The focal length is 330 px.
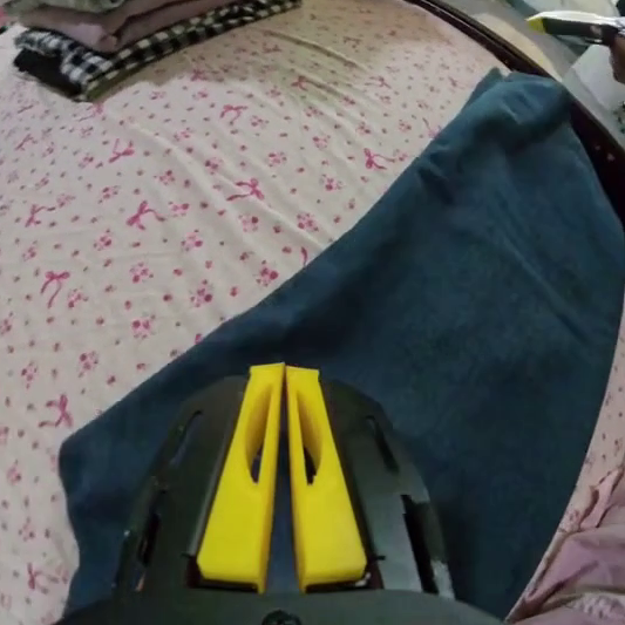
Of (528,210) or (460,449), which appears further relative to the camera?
(528,210)

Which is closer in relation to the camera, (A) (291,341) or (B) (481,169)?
(A) (291,341)

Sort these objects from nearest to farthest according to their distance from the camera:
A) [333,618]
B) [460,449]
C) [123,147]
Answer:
[333,618] < [460,449] < [123,147]

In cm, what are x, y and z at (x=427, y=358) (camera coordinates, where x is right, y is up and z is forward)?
(8.2, -3.0, 22.6)

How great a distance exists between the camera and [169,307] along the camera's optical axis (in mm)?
234

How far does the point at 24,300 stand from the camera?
0.219m

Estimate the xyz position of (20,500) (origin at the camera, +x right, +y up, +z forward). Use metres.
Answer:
(-0.233, -0.138, 0.167)

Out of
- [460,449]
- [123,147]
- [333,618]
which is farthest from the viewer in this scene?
[123,147]

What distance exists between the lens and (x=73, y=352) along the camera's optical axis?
0.698 ft

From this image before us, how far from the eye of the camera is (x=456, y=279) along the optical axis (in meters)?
0.247

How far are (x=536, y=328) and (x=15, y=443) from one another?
0.444 m

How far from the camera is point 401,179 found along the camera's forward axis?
0.915 feet

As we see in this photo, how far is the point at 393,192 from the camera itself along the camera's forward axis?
0.271 m

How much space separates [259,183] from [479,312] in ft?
0.687

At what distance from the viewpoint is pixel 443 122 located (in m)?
0.348

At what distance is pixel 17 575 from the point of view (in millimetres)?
141

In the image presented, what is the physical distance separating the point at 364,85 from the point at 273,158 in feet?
0.571

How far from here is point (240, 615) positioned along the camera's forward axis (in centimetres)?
3.9

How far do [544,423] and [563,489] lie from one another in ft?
0.203

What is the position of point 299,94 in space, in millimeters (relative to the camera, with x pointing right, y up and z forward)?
(-10, 242, 329)

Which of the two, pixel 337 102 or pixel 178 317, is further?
pixel 337 102

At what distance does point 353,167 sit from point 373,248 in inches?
4.16

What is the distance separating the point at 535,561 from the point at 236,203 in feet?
1.277
